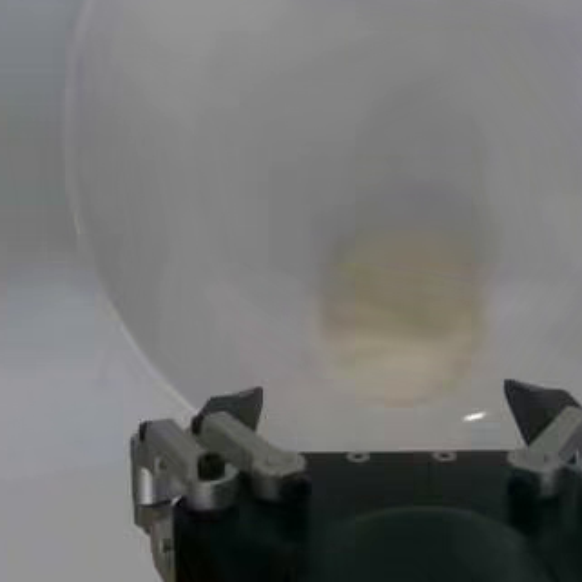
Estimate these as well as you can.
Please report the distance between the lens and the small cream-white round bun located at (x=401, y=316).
Looks like 30.5 cm.

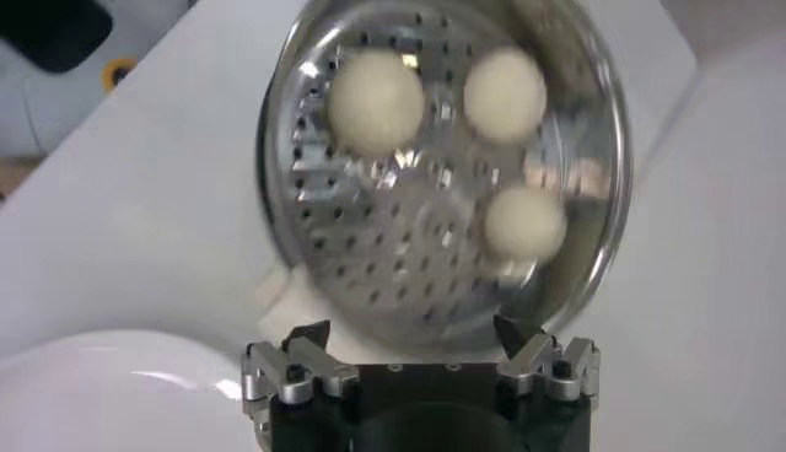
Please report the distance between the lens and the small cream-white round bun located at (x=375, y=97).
Looks like 28.4 cm.

